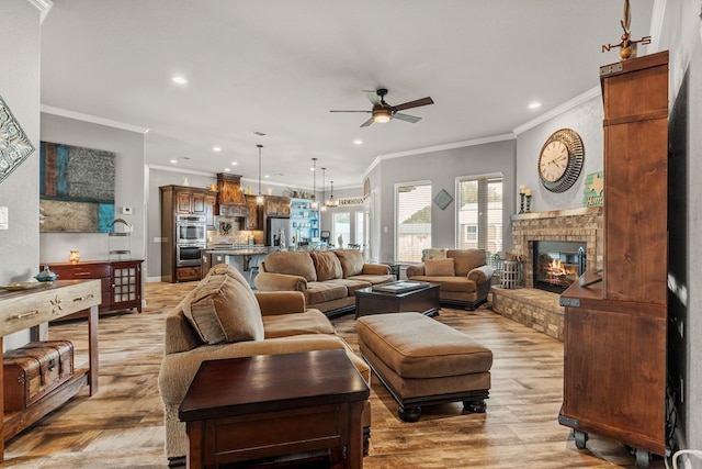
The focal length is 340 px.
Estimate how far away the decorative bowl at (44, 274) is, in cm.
237.3
